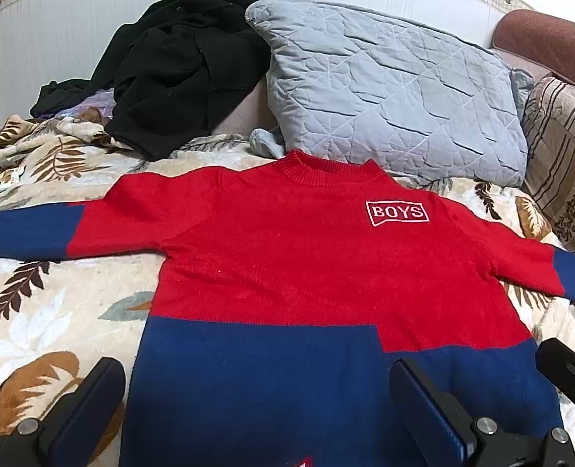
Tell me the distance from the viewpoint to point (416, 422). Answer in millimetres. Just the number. 82
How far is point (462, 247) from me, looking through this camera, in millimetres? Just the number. 381
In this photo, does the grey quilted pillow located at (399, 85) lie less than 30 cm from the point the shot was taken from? No.
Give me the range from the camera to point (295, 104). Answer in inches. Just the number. 18.4
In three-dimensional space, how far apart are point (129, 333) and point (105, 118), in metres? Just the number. 0.525
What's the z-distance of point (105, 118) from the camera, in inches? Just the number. 21.7
